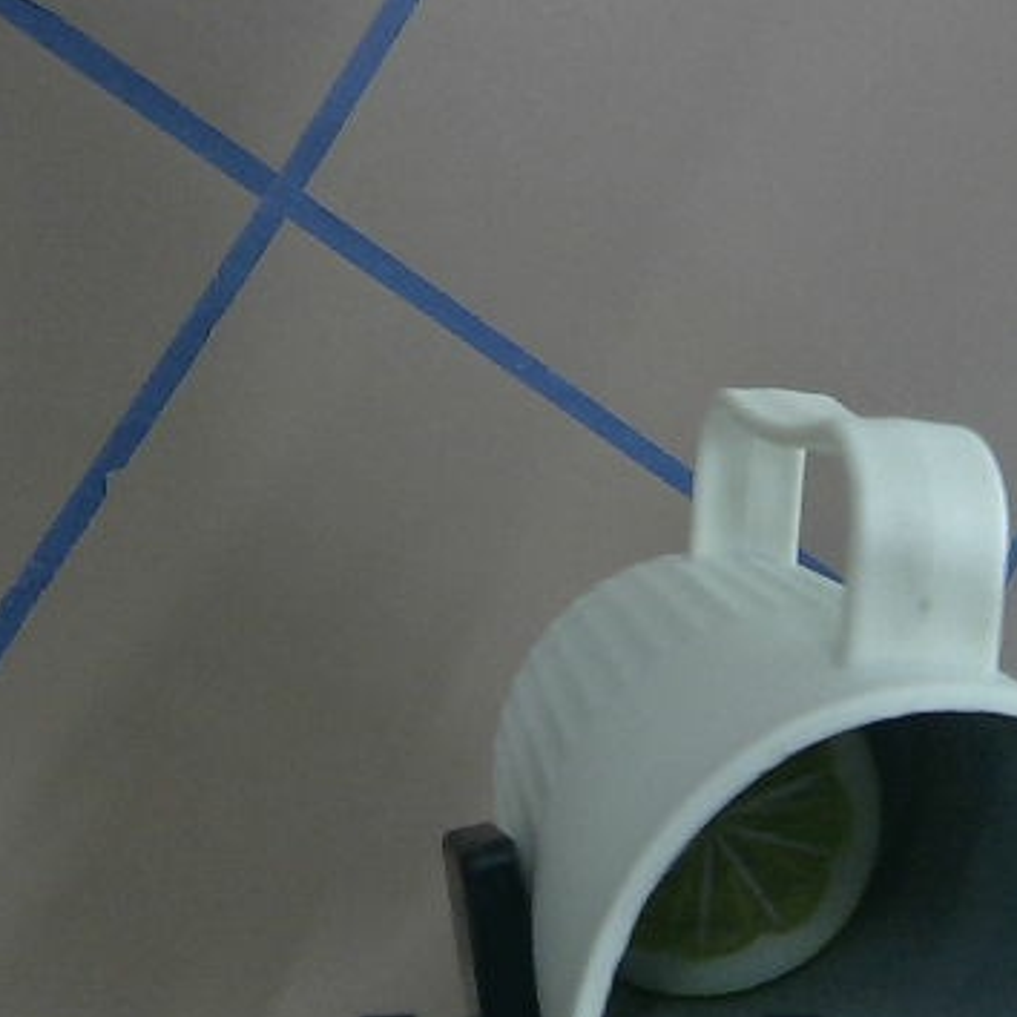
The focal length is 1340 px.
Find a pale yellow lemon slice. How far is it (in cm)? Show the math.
Position in the image: (754, 877)
Opposite edges: (660, 993), (877, 775)
Size in the image = √((877 - 660)² + (993 - 775)²) = 308 px
Physical size ≈ 5.6 cm
Depth = focal length × physical size / size in the image = 1340 × 5.6 / 308 = 24.4 cm
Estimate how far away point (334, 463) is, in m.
0.45
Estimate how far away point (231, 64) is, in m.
0.41
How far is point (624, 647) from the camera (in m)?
0.23
